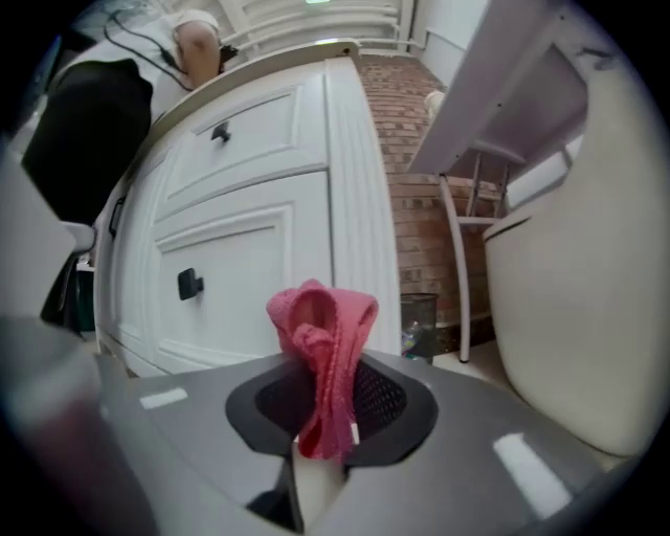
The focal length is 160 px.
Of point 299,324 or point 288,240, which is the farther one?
point 288,240

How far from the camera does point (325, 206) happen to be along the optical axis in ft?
0.433

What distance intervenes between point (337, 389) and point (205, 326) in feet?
0.506

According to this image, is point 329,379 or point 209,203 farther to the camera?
point 209,203

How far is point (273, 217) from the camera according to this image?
0.137 meters

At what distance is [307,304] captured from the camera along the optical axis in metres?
0.089

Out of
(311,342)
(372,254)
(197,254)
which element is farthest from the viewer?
(197,254)

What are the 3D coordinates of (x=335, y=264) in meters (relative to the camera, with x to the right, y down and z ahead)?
(-0.001, -0.002, 0.126)

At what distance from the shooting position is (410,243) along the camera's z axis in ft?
1.957

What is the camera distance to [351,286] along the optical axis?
0.123 m

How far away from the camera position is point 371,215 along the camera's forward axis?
0.127 meters

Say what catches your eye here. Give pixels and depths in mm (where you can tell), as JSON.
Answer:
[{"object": "pink cloth", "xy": [322, 344], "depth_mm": 81}, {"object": "small waste bin", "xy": [419, 320]}]

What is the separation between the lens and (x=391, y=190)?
2.064 ft

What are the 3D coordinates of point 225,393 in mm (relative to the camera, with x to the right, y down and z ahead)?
(-40, 46, 41)

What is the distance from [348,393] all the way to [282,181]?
0.182 m

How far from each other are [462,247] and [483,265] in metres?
0.228

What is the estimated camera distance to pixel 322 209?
5.20 inches

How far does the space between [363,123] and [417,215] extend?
0.564 metres
